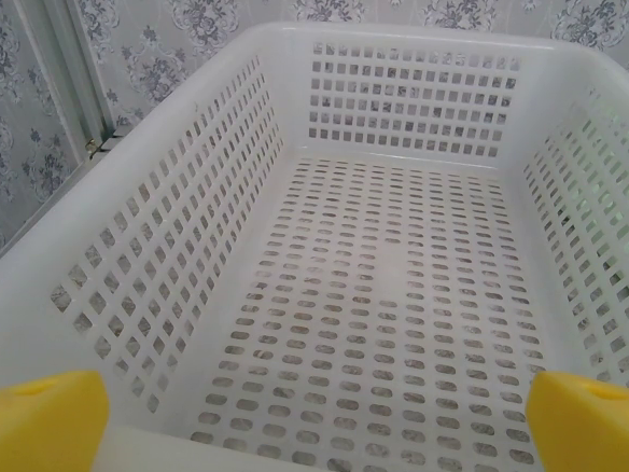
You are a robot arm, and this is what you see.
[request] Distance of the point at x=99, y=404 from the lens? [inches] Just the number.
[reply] 3.6
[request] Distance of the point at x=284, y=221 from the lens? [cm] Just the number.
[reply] 30.7
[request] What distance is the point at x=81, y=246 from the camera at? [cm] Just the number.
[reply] 14.9
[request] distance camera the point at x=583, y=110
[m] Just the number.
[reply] 0.284
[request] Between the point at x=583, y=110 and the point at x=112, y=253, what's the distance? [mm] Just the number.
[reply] 301
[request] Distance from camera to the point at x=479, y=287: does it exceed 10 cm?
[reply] yes
